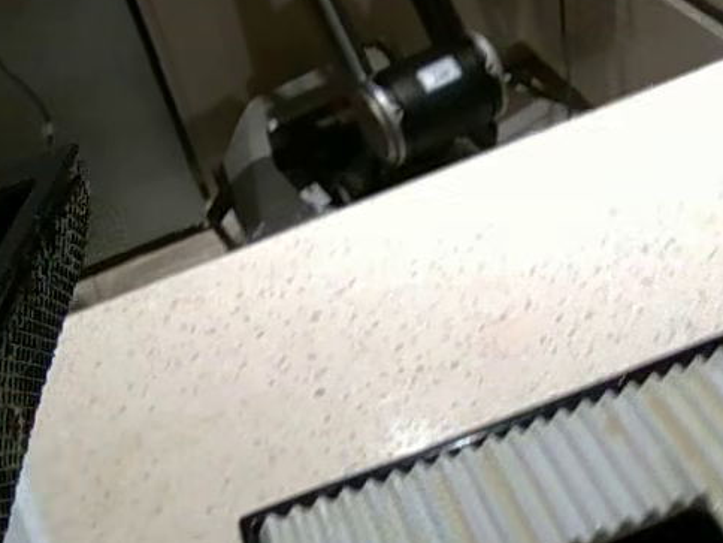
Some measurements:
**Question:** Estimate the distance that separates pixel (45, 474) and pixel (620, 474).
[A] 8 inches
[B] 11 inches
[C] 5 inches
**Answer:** B

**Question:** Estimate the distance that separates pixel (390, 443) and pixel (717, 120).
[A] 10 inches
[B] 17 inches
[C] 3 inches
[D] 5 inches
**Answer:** A

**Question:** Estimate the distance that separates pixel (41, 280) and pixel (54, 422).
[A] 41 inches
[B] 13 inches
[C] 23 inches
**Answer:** B

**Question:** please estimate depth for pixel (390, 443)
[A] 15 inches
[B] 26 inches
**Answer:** A

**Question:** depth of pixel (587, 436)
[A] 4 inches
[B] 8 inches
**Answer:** B

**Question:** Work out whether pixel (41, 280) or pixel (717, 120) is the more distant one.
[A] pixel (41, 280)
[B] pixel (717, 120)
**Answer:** B

